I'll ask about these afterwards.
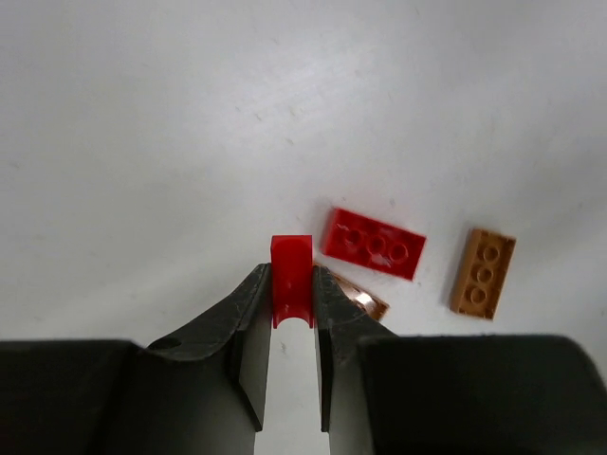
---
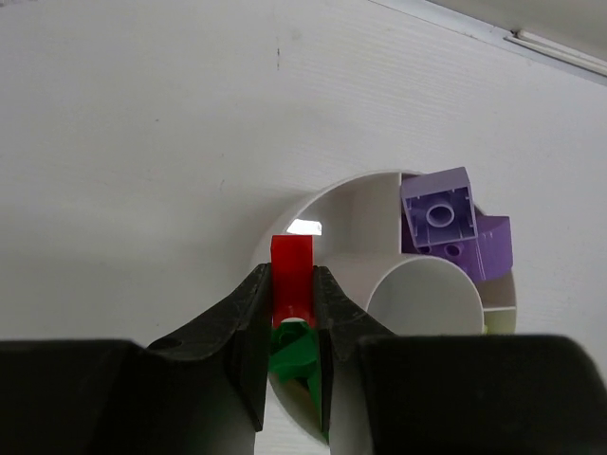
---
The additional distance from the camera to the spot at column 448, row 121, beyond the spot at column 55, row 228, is 7.6 cm.
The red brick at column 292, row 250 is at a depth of 13.3 cm.
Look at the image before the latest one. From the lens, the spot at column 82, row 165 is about 22.3 cm away.
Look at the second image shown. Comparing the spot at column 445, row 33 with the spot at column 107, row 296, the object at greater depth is the spot at column 445, row 33.
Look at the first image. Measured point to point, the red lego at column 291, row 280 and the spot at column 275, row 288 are 0.7 cm apart.
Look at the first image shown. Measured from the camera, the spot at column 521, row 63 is 26.8 cm away.
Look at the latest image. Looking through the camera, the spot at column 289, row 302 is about 13.0 cm away.
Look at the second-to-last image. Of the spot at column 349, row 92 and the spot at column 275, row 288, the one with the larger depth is the spot at column 349, row 92.
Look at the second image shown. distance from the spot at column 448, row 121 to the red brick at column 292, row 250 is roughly 23.6 cm
